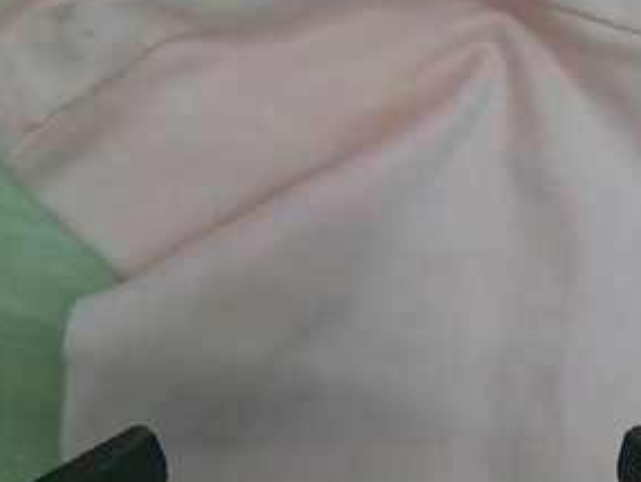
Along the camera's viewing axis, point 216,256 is 20 cm out.
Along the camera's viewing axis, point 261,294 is 20 cm out.
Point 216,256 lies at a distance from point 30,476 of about 6 cm.
